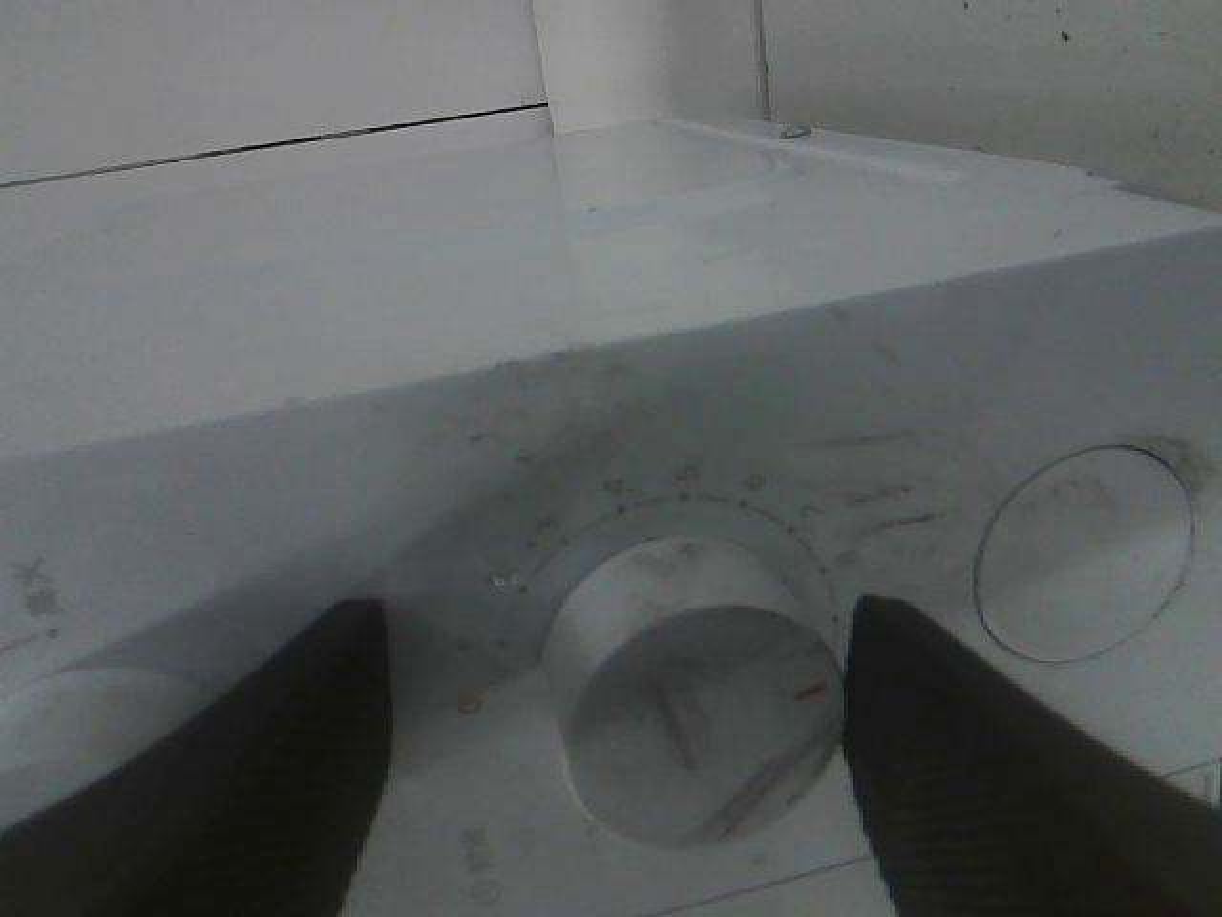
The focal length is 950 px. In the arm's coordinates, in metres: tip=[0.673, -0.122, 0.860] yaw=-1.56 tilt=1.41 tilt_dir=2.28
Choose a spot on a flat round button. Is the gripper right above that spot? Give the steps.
Flat round button: at (1079, 556)
Where the gripper would land: (611, 669)
Gap right in the picture ≈ -0.005 m, after correcting for the viewing angle (in raw pixels, the point is right of the landing spot)
Gap up in the picture ≈ -0.011 m, after correcting for the viewing angle (in raw pixels, the point is above the landing spot)
Picture right, in the arm's axes = (cos(yaw), sin(yaw)) = (cos(-1.56), sin(-1.56)) = (0.011, -1.000)
Picture up, in the arm's axes = (-sin(yaw), cos(yaw)) = (1.000, 0.011)
Move = gap right × picture right + gap up × picture up = -0.005 × (0.011, -1.000) + (-0.011) × (1.000, 0.011) = (-0.011, 0.005) m
Goal = tip + move = (0.673, -0.122) + (-0.011, 0.005) = (0.662, -0.117) m
Distance to move = √((-0.011)² + 0.005²) = 0.012 m
Lined up (within 0.02 m)? 0.012 < 0.02, so yes
